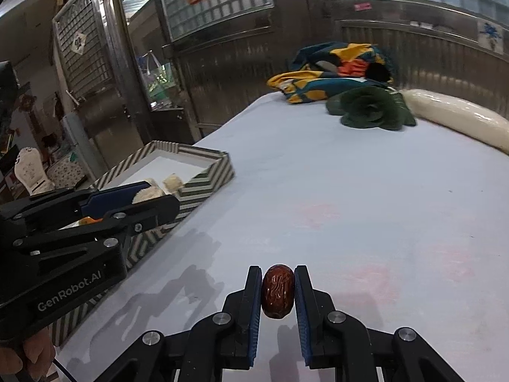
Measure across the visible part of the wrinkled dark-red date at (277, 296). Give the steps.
True size ≈ 2.8 cm
Opposite edges: (277, 319), (279, 264)
Size in pixels = √((279 − 277)² + (319 − 264)²) = 55 px
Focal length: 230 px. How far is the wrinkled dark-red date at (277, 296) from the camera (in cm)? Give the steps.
Distance from the camera = focal length × true size / size in pixels = 230 × 2.8 / 55 = 11.7 cm
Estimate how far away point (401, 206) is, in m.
0.220
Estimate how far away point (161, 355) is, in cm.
6.0
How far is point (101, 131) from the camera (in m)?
1.672
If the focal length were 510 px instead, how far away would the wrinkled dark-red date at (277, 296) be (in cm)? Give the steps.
Distance from the camera = focal length × true size / size in pixels = 510 × 2.8 / 55 = 26.0 cm
